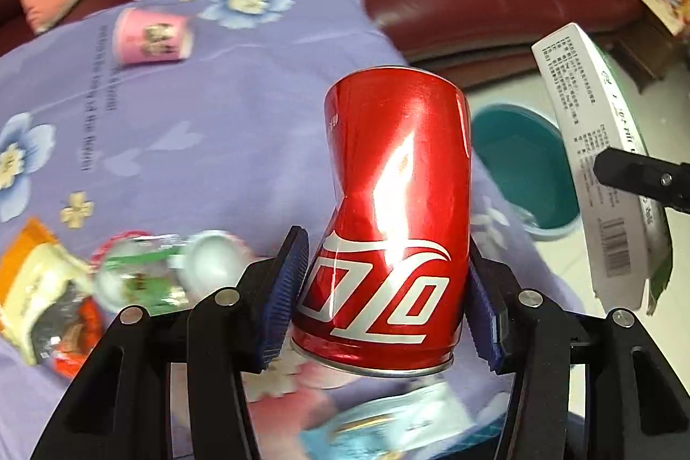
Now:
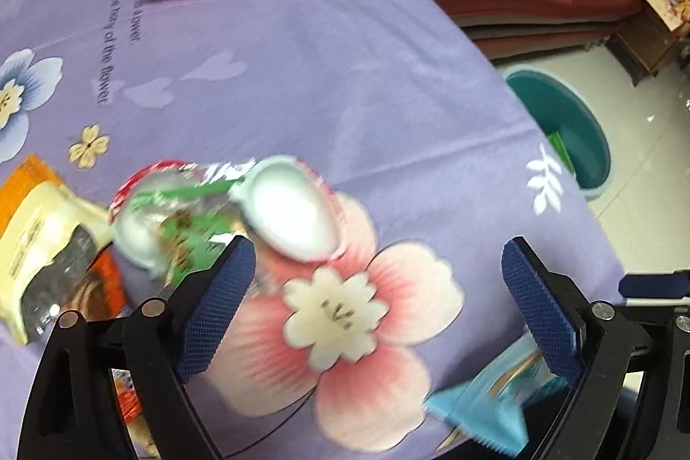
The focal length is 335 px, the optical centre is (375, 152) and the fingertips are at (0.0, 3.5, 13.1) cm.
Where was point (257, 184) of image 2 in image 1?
[196, 254]
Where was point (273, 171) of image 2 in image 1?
[209, 242]
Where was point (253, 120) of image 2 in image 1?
[204, 189]
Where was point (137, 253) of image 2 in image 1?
[111, 303]
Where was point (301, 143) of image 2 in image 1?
[240, 211]
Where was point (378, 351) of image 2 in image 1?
[297, 391]
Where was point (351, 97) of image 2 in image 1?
[289, 163]
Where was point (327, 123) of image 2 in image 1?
[264, 191]
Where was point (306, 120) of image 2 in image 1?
[247, 188]
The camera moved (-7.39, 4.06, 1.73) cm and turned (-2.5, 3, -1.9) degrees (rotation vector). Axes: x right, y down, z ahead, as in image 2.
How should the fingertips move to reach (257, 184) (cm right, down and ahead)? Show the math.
In image 1: (196, 254)
Lens distortion: too large to triangulate
Depth ≈ 18.4 cm
Right of the camera ≈ -6.8 cm
Down from the camera ≈ 1.9 cm
From the fingertips = (right, down, depth) - fingertips = (-6.8, 1.9, 18.4) - (0.0, 3.5, 13.1) = (-6.8, -1.6, 5.3) cm
Would the fingertips close on that exact spot? no
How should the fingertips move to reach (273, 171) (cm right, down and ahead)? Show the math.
In image 1: (209, 242)
Lens distortion: too large to triangulate
Depth ≈ 19.3 cm
Right of the camera ≈ -6.1 cm
Down from the camera ≈ 1.1 cm
From the fingertips = (right, down, depth) - fingertips = (-6.1, 1.1, 19.3) - (0.0, 3.5, 13.1) = (-6.1, -2.4, 6.2) cm
Would the fingertips close on that exact spot? no
